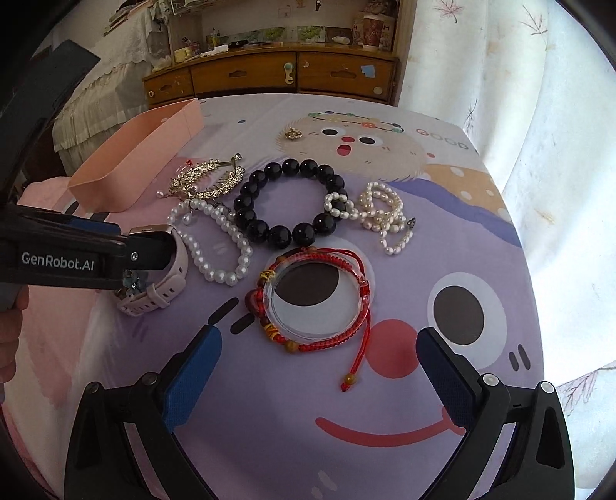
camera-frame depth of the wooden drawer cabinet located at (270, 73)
668mm
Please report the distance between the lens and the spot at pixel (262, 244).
156mm
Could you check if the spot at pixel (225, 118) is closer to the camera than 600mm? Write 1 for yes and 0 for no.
1
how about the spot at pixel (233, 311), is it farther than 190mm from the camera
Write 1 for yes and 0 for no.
0
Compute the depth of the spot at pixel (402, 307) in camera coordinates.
134mm
